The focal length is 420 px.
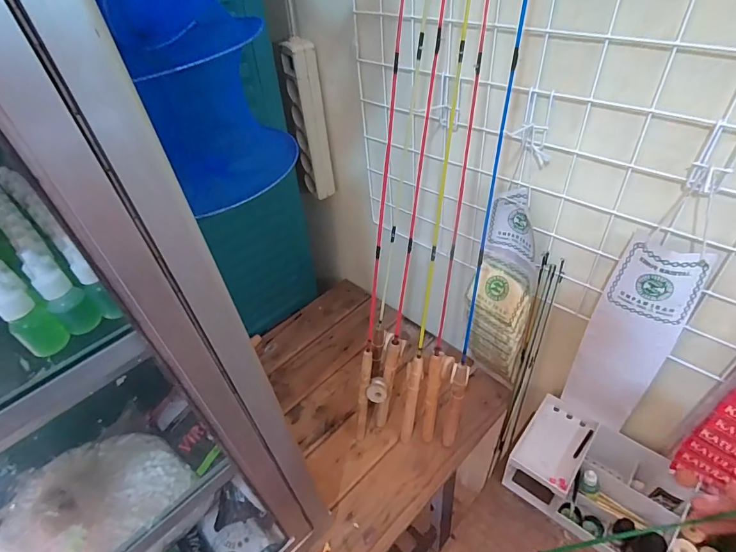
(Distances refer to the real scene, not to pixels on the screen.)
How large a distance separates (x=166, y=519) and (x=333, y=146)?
62.0 centimetres

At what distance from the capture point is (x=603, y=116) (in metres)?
0.448

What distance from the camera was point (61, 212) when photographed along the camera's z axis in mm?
227

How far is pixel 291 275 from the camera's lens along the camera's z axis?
90.0 cm

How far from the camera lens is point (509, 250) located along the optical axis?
0.616 meters

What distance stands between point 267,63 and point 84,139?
0.488m

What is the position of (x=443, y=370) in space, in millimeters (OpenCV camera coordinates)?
(112, 141, 631)

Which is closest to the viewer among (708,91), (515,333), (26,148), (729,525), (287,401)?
(26,148)

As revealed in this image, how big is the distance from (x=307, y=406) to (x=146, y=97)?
541 mm

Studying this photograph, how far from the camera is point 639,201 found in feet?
1.551

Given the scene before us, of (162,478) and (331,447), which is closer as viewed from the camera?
(162,478)

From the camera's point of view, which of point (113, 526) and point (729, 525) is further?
point (113, 526)

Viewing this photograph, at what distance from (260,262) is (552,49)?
0.586 m

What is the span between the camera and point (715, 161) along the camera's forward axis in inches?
16.07

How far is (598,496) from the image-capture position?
0.660m

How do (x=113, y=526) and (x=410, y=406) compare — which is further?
(x=410, y=406)

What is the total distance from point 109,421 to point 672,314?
0.824 meters

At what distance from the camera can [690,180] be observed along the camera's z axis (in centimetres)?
42.3

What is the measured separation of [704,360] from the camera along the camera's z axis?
522mm

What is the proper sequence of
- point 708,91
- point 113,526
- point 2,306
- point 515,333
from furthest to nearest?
point 515,333
point 113,526
point 708,91
point 2,306

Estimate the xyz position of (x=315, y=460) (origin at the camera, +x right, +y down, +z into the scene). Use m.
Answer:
(-0.086, 0.299, 0.687)

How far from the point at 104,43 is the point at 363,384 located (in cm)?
54.0

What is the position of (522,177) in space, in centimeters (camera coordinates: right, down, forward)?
(20.0, -12.8, 54.9)
